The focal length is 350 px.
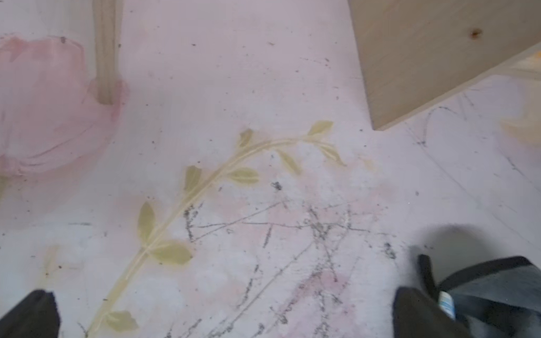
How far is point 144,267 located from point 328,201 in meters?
0.16

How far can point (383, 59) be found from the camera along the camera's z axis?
0.34 meters

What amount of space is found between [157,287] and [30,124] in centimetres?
14.2

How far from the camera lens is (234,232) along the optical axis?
0.28 metres

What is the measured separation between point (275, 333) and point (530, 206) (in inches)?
11.89

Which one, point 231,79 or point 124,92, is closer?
point 124,92

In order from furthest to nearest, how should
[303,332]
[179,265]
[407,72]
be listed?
[407,72]
[303,332]
[179,265]

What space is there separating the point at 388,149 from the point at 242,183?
0.15 m

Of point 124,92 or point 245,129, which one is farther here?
point 245,129

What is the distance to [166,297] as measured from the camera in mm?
252

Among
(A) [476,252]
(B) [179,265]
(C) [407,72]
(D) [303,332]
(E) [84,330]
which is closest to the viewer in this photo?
(E) [84,330]

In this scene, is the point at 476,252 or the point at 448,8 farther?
the point at 476,252

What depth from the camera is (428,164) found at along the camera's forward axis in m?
0.37

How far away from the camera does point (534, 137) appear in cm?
44.0

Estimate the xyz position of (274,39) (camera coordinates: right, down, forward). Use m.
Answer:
(0.003, -0.120, 0.335)

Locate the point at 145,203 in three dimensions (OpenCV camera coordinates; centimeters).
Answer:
(-9.3, 2.3, 25.8)

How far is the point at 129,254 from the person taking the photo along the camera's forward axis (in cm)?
24.7

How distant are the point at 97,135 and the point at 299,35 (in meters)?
0.21

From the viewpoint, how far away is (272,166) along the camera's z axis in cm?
30.5

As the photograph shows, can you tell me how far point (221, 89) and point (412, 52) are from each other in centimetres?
16.5

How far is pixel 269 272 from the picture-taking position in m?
0.28

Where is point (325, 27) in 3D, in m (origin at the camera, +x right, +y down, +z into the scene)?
(0.056, -0.139, 0.362)

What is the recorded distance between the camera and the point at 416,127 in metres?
0.38
